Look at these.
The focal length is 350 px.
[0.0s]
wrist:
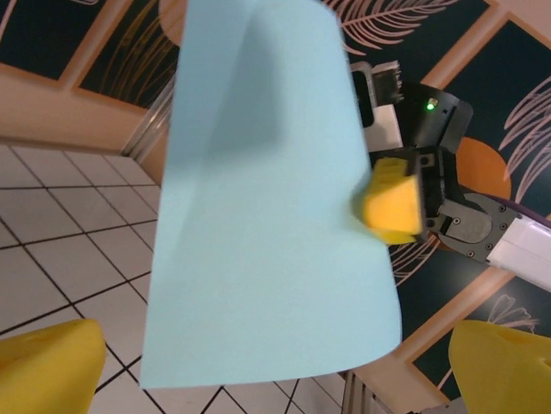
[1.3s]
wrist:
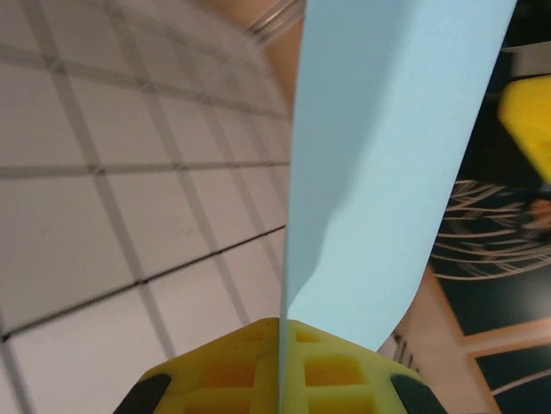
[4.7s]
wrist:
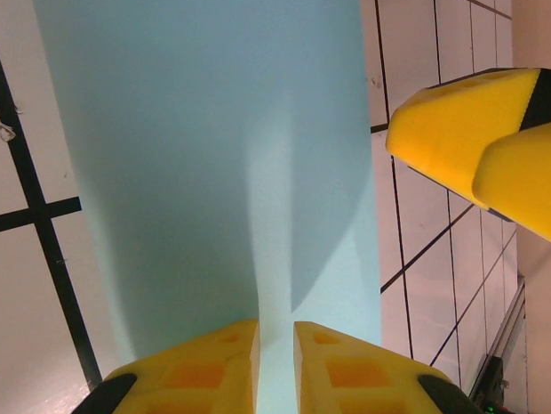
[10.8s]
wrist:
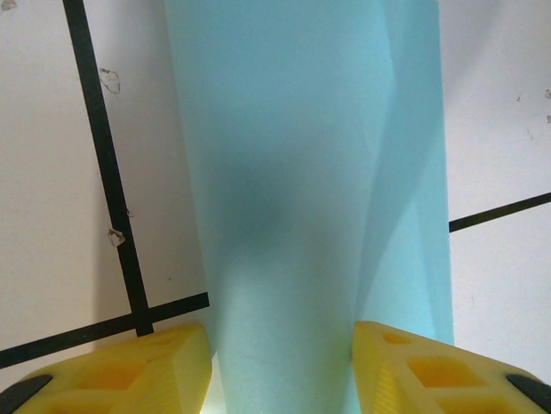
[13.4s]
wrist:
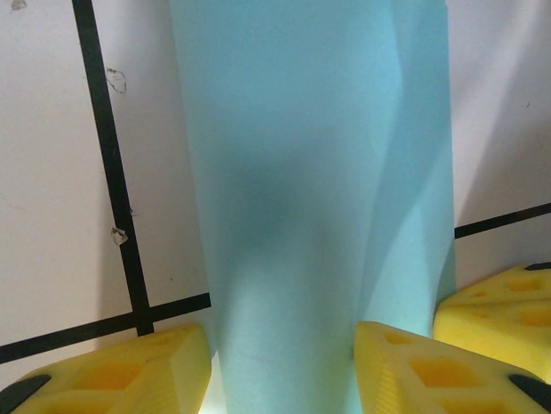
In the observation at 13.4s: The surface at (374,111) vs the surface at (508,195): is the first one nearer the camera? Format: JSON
{"answer": true}
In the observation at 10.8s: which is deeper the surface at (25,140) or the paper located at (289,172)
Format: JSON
{"answer": "paper located at (289,172)"}
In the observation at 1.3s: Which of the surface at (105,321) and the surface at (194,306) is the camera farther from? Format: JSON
{"answer": "surface at (194,306)"}
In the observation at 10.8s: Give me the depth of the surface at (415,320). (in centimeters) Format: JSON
{"answer_cm": 11.9}
